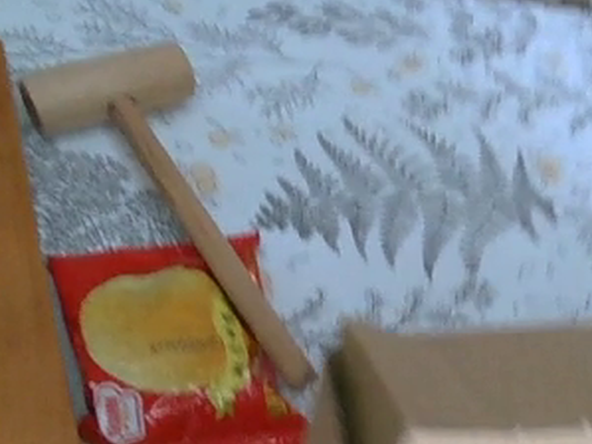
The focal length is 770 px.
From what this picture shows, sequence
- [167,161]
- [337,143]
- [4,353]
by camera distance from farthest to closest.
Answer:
[337,143], [167,161], [4,353]

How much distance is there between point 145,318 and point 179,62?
0.13 m

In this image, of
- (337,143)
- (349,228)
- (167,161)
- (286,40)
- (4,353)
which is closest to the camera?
(4,353)

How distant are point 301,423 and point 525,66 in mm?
287

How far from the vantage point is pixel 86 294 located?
283 mm

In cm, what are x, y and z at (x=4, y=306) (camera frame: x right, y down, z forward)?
(-10.1, 3.0, 27.1)

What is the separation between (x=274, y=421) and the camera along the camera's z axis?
263 mm

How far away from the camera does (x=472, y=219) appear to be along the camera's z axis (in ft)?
1.22

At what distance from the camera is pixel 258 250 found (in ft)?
1.09

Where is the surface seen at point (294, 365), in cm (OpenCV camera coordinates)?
(-0.1, 5.2, 27.4)

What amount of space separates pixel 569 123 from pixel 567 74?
46 mm

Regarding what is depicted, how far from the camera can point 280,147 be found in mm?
375

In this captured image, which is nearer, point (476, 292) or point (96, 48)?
point (476, 292)

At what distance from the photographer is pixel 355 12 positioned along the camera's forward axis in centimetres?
45.7

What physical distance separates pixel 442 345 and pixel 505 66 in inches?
13.52

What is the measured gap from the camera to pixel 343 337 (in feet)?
0.49

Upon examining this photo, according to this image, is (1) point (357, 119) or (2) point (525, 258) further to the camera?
(1) point (357, 119)

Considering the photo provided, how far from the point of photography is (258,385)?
0.27 metres

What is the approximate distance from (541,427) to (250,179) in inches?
9.46

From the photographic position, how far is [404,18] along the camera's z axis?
46.3 centimetres

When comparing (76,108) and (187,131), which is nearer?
(76,108)

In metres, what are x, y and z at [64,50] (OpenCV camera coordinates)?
(-0.111, -0.081, 0.385)

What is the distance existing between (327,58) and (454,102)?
73mm
